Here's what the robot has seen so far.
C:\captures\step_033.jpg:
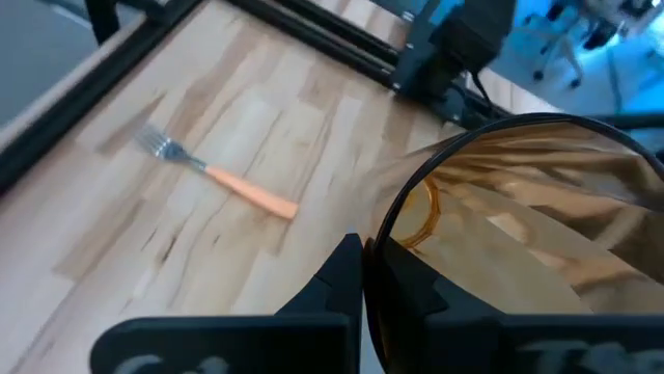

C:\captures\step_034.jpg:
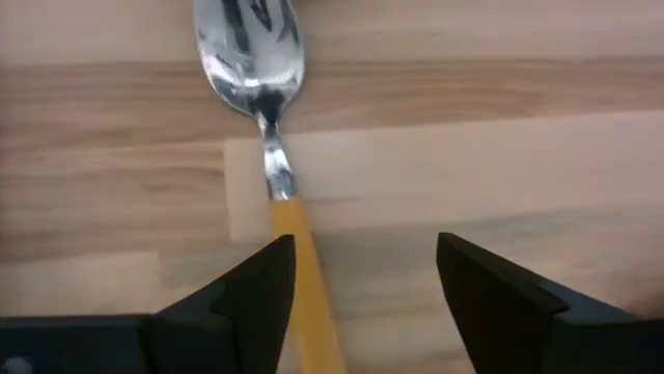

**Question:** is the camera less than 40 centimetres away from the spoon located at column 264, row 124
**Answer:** yep

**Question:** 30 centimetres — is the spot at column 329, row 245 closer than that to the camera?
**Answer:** yep

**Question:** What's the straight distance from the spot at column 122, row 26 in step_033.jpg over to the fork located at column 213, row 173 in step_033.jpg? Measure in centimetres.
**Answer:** 23.6 centimetres

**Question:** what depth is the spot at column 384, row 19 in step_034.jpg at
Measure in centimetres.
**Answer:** 15.6 centimetres

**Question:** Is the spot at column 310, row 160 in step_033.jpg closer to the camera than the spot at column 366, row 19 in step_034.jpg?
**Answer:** nope

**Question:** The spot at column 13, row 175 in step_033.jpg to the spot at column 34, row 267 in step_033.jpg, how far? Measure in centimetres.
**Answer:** 8.8 centimetres

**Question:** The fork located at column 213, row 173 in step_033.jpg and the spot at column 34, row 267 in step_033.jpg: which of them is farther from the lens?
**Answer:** the fork located at column 213, row 173 in step_033.jpg

